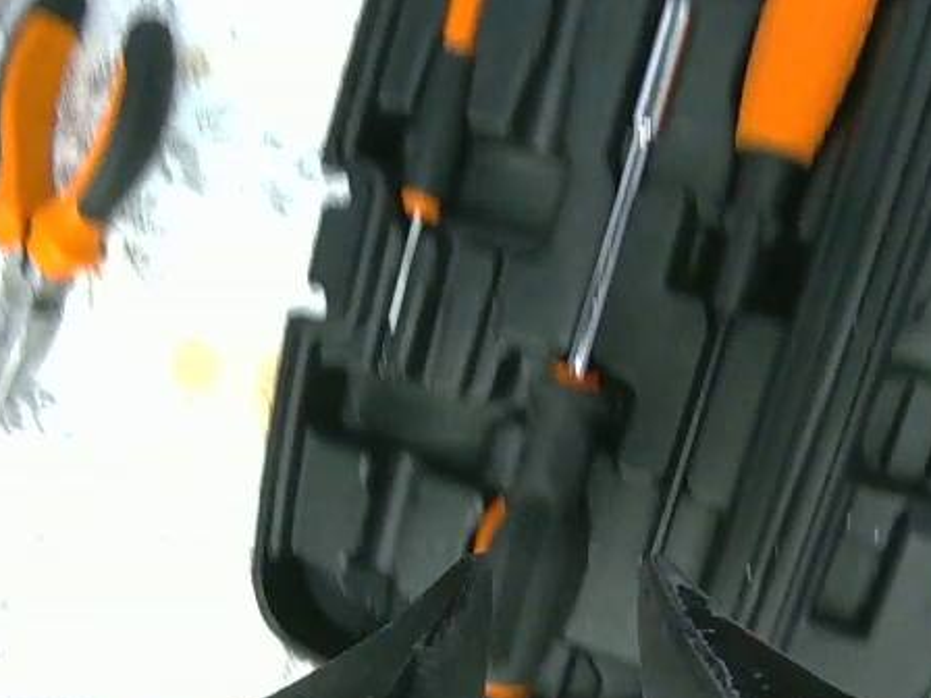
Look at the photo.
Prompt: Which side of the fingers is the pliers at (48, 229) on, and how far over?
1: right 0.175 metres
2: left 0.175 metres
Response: 2

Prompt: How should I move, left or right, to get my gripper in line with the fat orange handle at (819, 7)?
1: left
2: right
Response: 2

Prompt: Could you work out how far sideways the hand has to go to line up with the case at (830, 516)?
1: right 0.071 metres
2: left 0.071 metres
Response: 1

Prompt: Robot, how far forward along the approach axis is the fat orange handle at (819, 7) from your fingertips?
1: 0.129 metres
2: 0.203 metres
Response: 1

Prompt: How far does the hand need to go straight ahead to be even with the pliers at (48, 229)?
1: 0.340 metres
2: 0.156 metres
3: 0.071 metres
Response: 2

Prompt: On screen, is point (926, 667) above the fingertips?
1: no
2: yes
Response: 1

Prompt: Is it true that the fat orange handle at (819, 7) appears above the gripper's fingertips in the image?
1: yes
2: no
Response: 1

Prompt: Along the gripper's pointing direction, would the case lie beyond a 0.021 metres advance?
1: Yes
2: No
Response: 1

